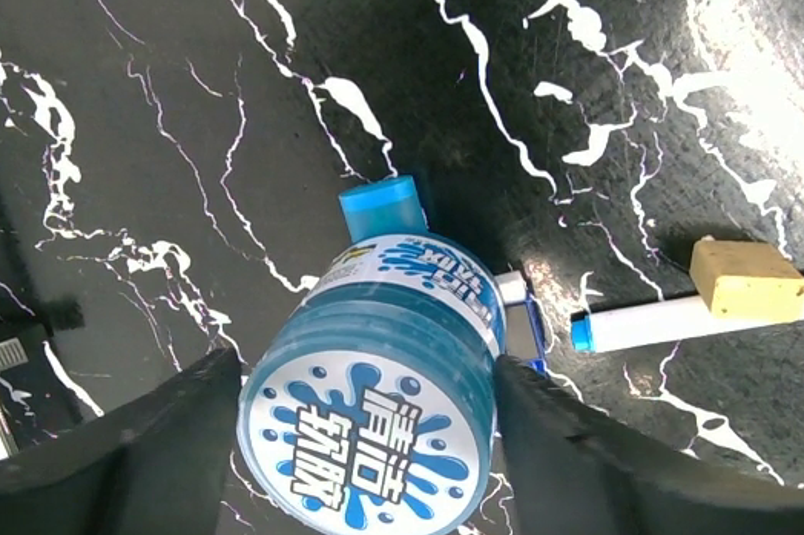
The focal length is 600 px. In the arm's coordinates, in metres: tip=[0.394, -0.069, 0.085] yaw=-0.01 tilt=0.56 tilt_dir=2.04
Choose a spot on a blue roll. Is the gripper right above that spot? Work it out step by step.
Blue roll: at (375, 443)
Where the gripper would land: (370, 365)
Offset right in the image ≈ 0.006 m
Offset up in the image ≈ -0.012 m
Image right, in the arm's axes = (cos(yaw), sin(yaw)) = (cos(-0.01), sin(-0.01)) = (1.000, -0.010)
Image up, in the arm's axes = (-sin(yaw), cos(yaw)) = (0.010, 1.000)
Move = offset right × image right + offset up × image up = 0.006 × (1.000, -0.010) + (-0.012) × (0.010, 1.000) = (0.006, -0.012) m
Target = tip + move = (0.394, -0.069) + (0.006, -0.012) = (0.400, -0.081) m
Distance to move = √(0.006² + (-0.012)²) = 0.013 m
Lined up (within 0.02 m)? 0.013 < 0.02, so yes
